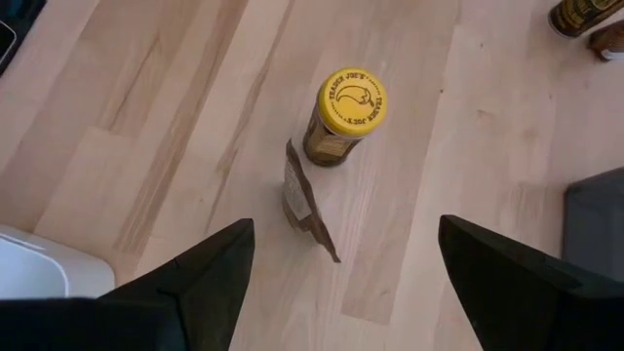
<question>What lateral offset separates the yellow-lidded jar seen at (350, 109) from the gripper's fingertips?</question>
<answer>Right: 1.5 cm.</answer>
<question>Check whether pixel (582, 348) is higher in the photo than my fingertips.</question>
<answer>No.</answer>
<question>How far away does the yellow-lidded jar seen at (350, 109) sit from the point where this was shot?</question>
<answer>21.8 cm.</answer>
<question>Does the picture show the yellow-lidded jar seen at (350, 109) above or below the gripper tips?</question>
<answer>Above.</answer>
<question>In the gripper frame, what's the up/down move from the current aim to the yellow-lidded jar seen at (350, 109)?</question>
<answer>Up: 2.3 cm.</answer>
